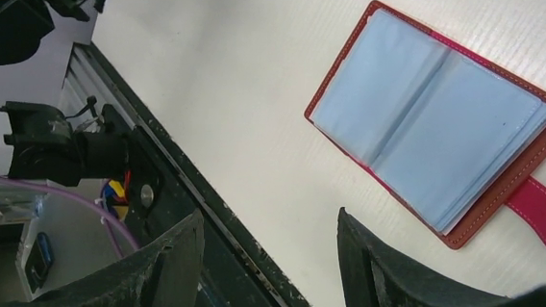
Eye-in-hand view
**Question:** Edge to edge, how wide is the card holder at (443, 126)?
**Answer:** approximately 10 cm

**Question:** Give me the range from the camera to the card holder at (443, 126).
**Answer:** approximately 24 cm

